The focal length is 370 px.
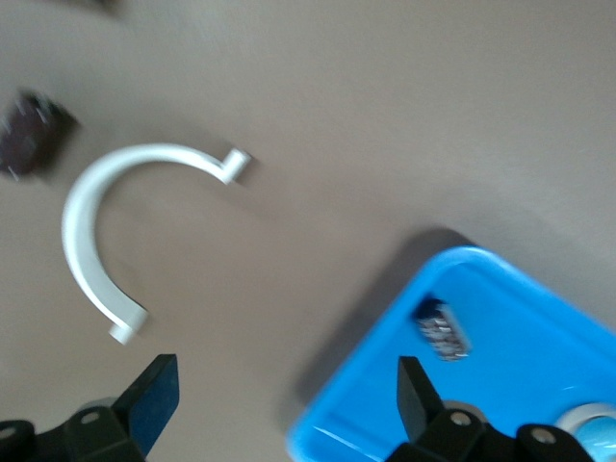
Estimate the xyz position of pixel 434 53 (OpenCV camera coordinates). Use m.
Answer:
(0.089, -0.132, 0.268)

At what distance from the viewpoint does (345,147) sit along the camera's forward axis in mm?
290

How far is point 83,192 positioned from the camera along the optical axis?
282mm

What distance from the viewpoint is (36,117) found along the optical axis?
0.884ft

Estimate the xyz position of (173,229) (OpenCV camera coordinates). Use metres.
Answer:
(-0.116, -0.005, 0.314)

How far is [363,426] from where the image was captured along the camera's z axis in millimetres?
368

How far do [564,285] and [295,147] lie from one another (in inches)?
10.16

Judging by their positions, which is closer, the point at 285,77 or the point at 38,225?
the point at 285,77

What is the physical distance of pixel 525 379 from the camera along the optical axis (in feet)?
1.141

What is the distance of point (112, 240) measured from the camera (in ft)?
1.046

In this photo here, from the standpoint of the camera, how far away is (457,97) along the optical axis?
0.277 m

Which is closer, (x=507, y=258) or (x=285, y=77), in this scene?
(x=285, y=77)

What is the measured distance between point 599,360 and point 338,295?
248 millimetres

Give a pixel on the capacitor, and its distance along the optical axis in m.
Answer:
(441, 330), 0.302 m

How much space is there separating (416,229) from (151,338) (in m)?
0.260

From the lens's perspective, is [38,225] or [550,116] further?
[38,225]

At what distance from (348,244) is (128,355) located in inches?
9.29

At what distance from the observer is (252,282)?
32.7cm
